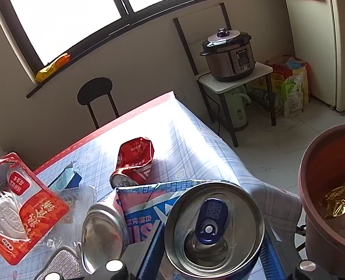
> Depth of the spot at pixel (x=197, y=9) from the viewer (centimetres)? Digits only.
125.3
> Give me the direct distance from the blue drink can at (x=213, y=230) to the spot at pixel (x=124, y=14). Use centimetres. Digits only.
151.7
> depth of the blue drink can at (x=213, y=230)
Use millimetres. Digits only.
95
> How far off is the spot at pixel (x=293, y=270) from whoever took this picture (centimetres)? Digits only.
6.1
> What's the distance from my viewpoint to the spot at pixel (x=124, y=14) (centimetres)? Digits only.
127.6
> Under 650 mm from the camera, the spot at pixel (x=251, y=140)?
no
